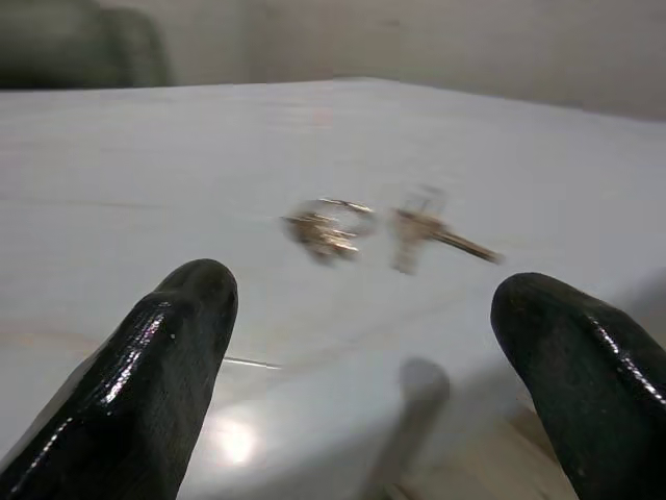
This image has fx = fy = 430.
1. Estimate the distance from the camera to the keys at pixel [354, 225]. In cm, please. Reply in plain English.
The keys at pixel [354, 225] lie at roughly 25.5 centimeters from the camera.
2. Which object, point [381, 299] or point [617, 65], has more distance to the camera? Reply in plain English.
Of point [381, 299] and point [617, 65], the more remote from the camera is point [617, 65].
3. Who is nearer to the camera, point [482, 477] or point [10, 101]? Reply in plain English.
Of the two, point [482, 477] and point [10, 101], the one nearest the camera is point [10, 101].
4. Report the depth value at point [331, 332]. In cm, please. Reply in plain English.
In this image, the depth of point [331, 332] is roughly 16.9 centimeters.
